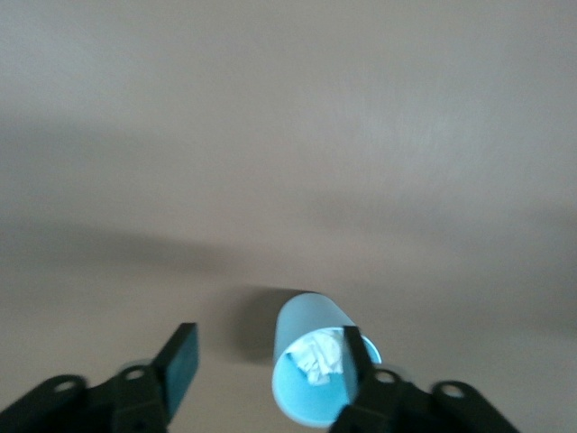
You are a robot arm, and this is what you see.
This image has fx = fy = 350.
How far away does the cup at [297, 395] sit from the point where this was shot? Around 0.242 meters.
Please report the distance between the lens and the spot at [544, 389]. 0.369 meters from the camera.
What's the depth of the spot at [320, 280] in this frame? I'd estimate 0.305 meters.
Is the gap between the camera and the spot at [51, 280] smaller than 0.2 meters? No
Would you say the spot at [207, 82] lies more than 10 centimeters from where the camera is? Yes
